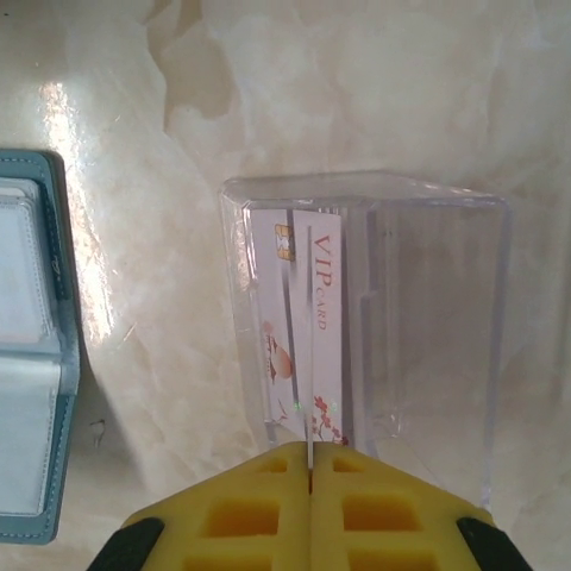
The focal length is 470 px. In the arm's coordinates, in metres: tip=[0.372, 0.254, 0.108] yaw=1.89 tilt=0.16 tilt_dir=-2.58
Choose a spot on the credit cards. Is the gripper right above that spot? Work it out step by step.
Credit cards: at (315, 297)
Spot straight below the gripper: (317, 349)
Gap right in the image ≈ -0.001 m
Gap up in the image ≈ 0.016 m
Image right, in the arm's axes = (cos(yaw), sin(yaw)) = (cos(1.89), sin(1.89)) = (-0.314, 0.949)
Image up, in the arm's axes = (-sin(yaw), cos(yaw)) = (-0.949, -0.314)
Move = gap right · image right + gap up · image up = -0.001 · (-0.314, 0.949) + 0.016 · (-0.949, -0.314) = (-0.015, -0.006) m
New position = tip + move = (0.372, 0.254) + (-0.015, -0.006) = (0.357, 0.248) m
Distance to move = √((-0.015)² + (-0.006)²) = 0.016 m
Lined up (within 0.02 m)? 0.016 < 0.02, so yes
